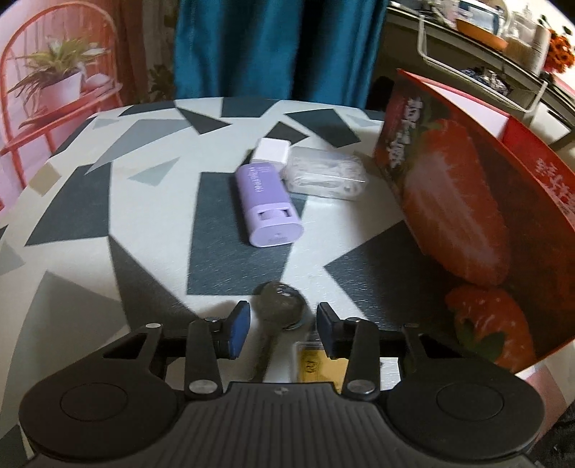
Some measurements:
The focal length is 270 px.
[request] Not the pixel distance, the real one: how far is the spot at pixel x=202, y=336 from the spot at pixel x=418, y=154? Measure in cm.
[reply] Approximately 24.8 cm.
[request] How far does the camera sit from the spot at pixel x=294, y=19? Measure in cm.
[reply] 36.0 cm.
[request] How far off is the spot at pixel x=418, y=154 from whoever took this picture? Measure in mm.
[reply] Its depth is about 231 mm.
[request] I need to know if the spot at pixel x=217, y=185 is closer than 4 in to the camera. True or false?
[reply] False
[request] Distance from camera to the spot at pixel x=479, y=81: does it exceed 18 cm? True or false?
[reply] True
